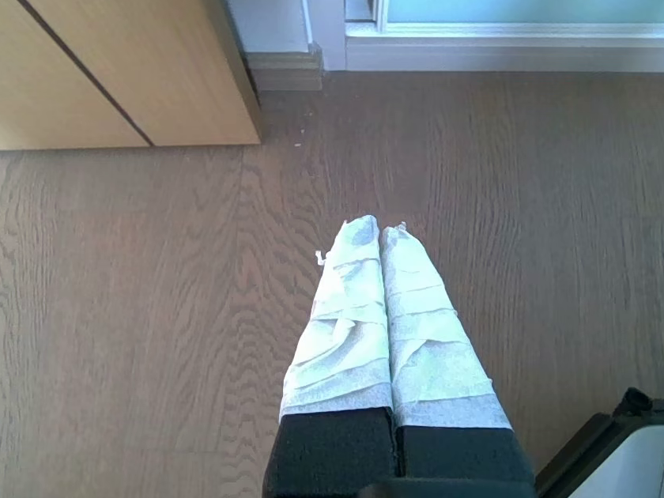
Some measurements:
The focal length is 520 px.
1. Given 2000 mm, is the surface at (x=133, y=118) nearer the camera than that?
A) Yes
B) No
A)
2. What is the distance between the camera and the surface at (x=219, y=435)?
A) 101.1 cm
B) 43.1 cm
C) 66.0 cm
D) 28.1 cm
C)
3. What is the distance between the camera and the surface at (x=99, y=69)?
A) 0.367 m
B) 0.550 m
B)
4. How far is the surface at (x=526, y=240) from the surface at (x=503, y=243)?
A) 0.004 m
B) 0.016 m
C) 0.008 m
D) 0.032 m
D)
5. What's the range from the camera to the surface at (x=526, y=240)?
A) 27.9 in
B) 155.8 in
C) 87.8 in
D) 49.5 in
A)
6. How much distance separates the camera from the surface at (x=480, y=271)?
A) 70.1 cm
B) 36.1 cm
A)
